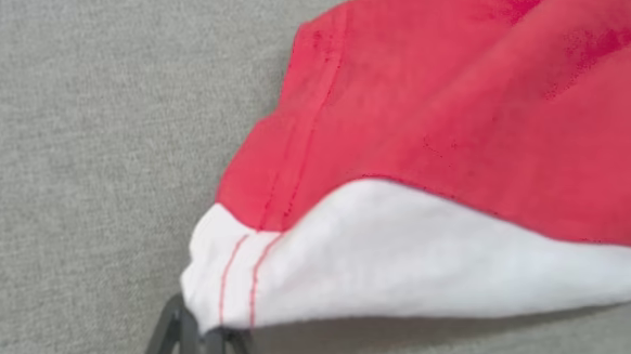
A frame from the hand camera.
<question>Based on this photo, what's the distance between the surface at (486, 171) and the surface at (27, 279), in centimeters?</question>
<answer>Somewhere around 13.4 centimeters.</answer>
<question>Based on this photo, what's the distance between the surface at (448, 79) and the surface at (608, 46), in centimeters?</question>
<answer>Somewhere around 5.6 centimeters.</answer>
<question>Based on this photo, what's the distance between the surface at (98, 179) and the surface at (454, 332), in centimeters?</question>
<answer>Somewhere around 11.4 centimeters.</answer>
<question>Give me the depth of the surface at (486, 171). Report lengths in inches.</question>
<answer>6.6 inches, roughly.</answer>
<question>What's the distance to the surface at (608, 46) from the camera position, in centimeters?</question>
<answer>Looks like 20.3 centimeters.</answer>
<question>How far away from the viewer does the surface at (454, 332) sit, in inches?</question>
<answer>6.1 inches or so.</answer>
